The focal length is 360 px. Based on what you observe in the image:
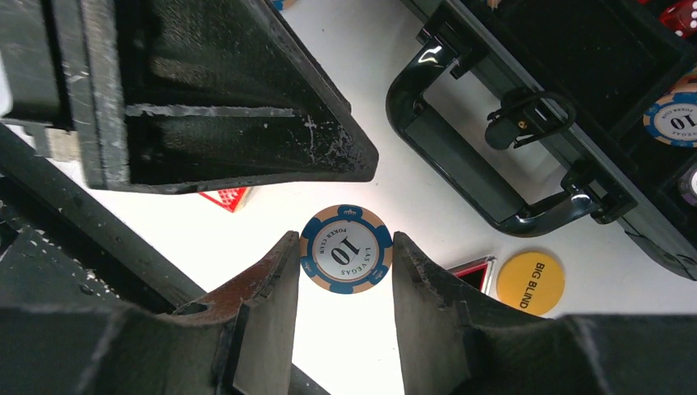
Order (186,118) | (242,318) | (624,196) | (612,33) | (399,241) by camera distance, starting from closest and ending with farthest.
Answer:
(242,318)
(186,118)
(399,241)
(624,196)
(612,33)

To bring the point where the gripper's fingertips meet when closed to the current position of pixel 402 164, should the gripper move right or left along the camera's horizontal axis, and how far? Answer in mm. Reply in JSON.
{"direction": "right", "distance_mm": 36}

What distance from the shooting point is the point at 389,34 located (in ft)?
0.75

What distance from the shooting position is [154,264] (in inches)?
9.72

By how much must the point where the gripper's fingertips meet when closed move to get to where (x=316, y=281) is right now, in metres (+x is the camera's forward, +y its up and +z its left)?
(0.002, -0.019, 0.014)

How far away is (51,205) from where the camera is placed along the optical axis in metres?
0.25

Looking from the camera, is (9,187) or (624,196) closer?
(624,196)

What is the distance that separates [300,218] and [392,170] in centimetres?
7.0

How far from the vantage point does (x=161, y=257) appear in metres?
0.25

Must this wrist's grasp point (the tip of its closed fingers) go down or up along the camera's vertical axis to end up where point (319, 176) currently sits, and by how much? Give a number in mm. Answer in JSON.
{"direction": "up", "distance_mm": 24}

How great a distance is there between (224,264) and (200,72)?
6.83 inches

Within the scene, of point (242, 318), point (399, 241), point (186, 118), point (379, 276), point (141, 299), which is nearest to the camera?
point (242, 318)

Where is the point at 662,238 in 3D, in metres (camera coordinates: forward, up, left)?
(0.207, -0.024, -0.184)

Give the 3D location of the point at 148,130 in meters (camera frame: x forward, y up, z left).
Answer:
(0.100, 0.019, 0.058)

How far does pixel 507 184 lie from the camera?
22.3 centimetres

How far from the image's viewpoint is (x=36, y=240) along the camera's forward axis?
0.774 feet

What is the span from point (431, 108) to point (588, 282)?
17.2 centimetres

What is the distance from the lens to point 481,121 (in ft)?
0.77

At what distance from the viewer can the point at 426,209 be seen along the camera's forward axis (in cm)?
24.3

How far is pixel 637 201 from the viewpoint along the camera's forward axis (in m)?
0.19

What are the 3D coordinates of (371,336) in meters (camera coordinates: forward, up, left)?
(0.254, -0.099, -0.014)

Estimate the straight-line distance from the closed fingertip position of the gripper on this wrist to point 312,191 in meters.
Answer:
0.10

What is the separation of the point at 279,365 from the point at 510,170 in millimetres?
206

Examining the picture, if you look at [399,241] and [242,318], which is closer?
[242,318]

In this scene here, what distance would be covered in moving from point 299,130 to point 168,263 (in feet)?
0.61

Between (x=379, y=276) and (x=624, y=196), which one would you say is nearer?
(x=379, y=276)

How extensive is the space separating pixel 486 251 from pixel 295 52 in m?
0.20
